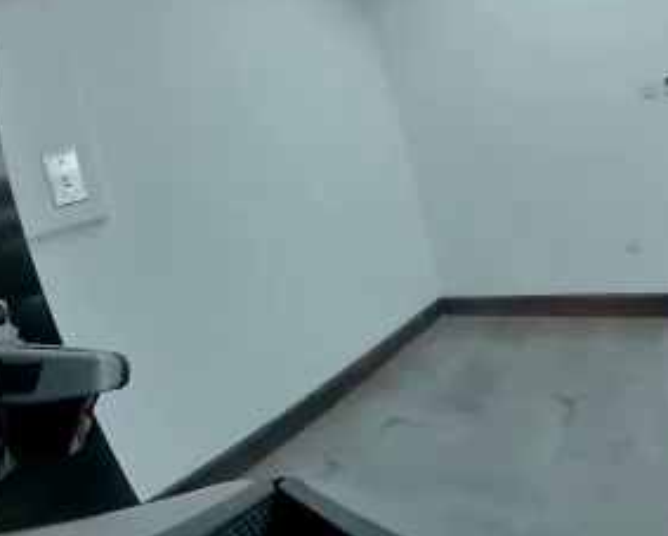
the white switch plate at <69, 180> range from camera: 113 centimetres
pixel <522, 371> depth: 180 centimetres
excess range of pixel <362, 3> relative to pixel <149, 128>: 126 centimetres
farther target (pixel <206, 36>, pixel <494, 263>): pixel <494, 263>
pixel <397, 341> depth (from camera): 244 centimetres
